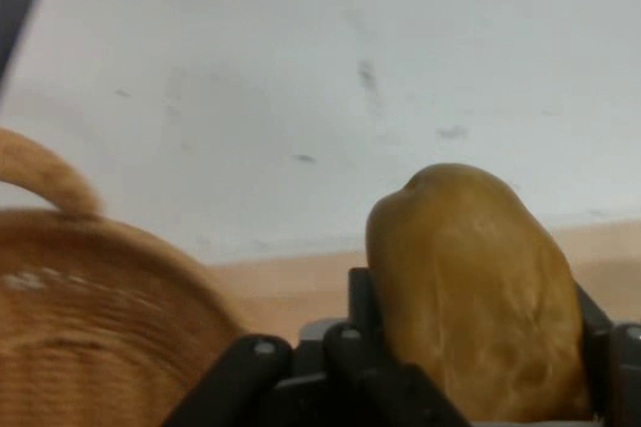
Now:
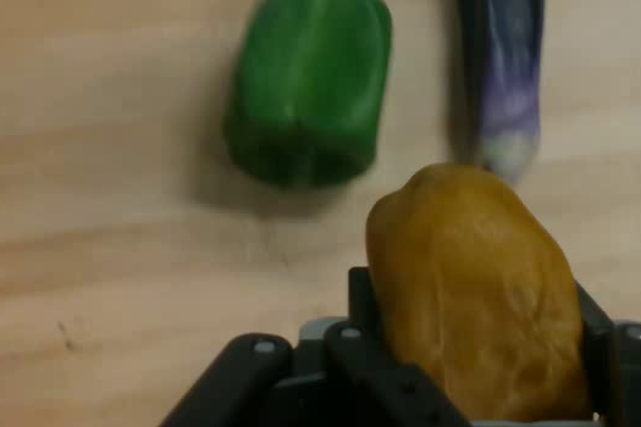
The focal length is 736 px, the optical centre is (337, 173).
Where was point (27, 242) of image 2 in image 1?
out of view
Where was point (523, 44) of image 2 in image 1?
out of view
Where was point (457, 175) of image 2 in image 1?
moved
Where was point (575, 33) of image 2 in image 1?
out of view
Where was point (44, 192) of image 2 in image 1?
out of view
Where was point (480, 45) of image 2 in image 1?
out of view
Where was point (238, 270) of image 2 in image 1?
out of view
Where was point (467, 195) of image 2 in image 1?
moved
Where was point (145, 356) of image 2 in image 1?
out of view
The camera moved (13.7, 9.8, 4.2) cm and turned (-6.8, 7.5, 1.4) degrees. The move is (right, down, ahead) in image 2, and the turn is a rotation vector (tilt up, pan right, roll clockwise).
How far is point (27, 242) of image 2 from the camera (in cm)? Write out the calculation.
Same point in image 1: out of view, so can't triangulate
Depth by eye ~ 31.6 cm
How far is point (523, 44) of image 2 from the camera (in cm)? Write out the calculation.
Same point in image 1: out of view, so can't triangulate
Depth by eye ~ 32.1 cm
